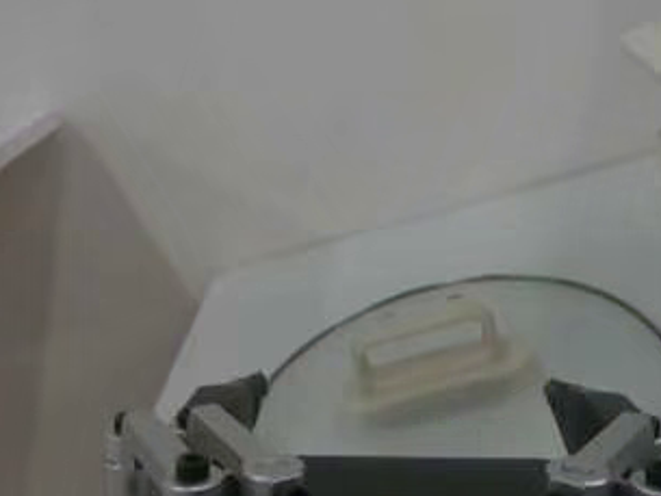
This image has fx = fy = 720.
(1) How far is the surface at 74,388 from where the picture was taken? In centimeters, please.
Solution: 80 cm
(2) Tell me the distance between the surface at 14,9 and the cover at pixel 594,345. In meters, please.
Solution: 0.55 m
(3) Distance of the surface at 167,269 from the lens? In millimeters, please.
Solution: 732 mm
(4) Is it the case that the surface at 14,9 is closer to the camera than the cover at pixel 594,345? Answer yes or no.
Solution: no
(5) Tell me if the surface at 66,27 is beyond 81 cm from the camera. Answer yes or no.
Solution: no
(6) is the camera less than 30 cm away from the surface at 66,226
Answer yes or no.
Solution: no
